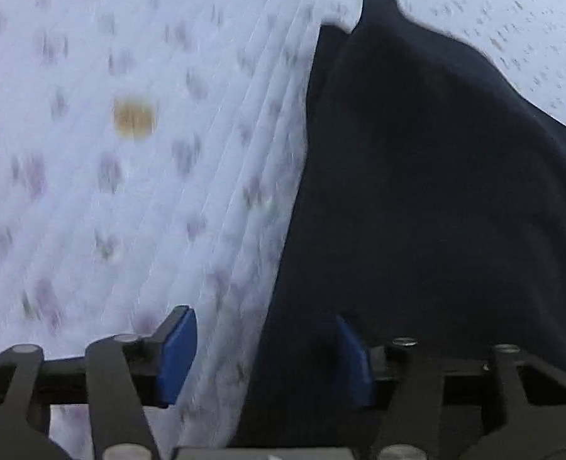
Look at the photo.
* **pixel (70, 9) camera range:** 24.5 cm.
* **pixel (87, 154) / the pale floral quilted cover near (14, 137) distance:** 3.9 cm.
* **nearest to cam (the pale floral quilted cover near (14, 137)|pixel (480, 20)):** The pale floral quilted cover near (14, 137).
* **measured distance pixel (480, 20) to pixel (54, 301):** 57.0 cm.
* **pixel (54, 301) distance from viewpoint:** 18.5 cm.
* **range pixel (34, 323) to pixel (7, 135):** 9.3 cm.
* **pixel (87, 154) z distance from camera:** 21.7 cm.
